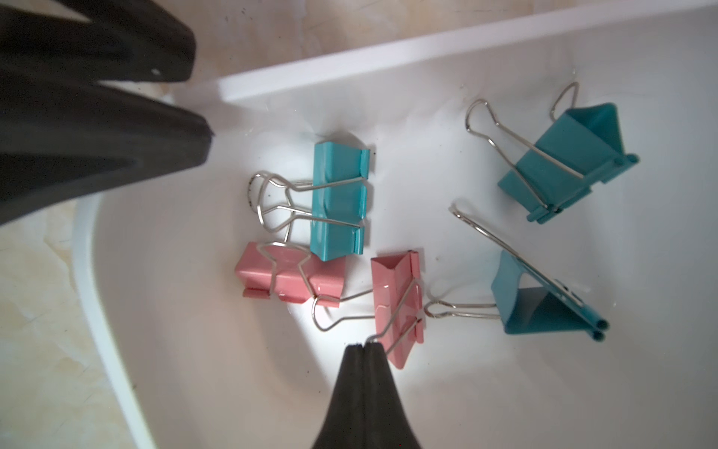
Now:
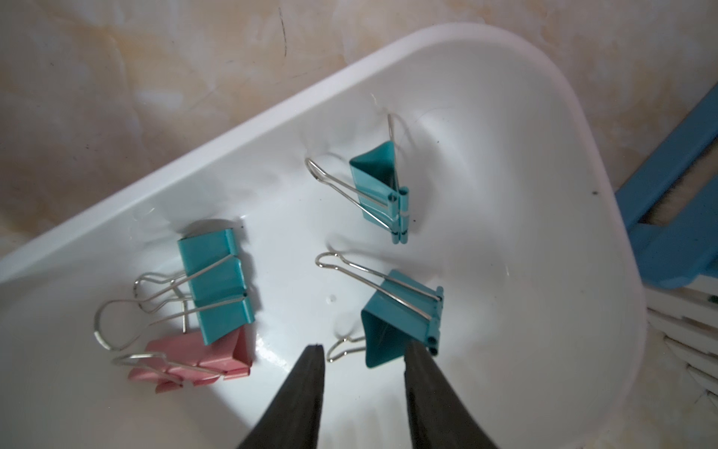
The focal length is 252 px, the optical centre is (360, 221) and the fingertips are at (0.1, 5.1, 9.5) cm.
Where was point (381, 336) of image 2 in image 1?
[534, 308]
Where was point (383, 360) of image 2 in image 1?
[525, 330]
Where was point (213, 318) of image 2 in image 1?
[334, 235]
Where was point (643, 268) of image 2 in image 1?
out of view
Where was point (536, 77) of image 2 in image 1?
out of view
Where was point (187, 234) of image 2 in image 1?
[328, 140]
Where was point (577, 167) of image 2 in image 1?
out of view
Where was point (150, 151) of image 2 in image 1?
[306, 39]
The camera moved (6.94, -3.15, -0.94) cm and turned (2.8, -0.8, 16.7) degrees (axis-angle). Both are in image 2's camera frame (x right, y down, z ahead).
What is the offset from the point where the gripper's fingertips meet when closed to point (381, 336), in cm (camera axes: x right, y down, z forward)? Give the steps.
Match in image 1: (534, 308)
Lens distortion: small
With the camera's turn undone = (534, 308) rotated by (-2.8, 0.8, -16.7) degrees = (562, 267)
Disparity in x = 562 − 381 = 181 px
Pixels from centre = 562 − 360 = 202 px
Depth = (focal length × move right − pixels from centre × move ahead) / disparity = (252 × 6.94 − 202 × (-0.94)) / 181 = (1748.88 − (-189.88)) / 181 = 1938.76 / 181 = 10.7 cm
Right of the camera ≈ 0.9 cm
Down from the camera ≈ 4.6 cm
From the fingertips = (right, down, depth) − fingertips = (0.9, 4.6, 10.7) − (0.1, 5.1, 9.5) = (0.8, -0.5, 1.2) cm
Between the fingers? maybe
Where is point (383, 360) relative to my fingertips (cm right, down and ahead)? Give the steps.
Match in image 1: (525, 330)
Lens distortion: small
With the camera's turn undone = (525, 330) rotated by (-2.8, 0.8, -16.7) degrees = (560, 291)
Disparity in x = 560 − 383 = 177 px
Pixels from centre = 560 − 360 = 200 px
Depth = (focal length × move right − pixels from centre × move ahead) / disparity = (252 × 6.94 − 200 × (-0.94)) / 177 = (1748.88 − (-188)) / 177 = 1936.88 / 177 = 10.9 cm
Right of the camera ≈ 1.0 cm
Down from the camera ≈ 5.6 cm
From the fingertips = (right, down, depth) − fingertips = (1.0, 5.6, 10.9) − (0.1, 5.1, 9.5) = (0.9, 0.5, 1.4) cm
Between the fingers? maybe
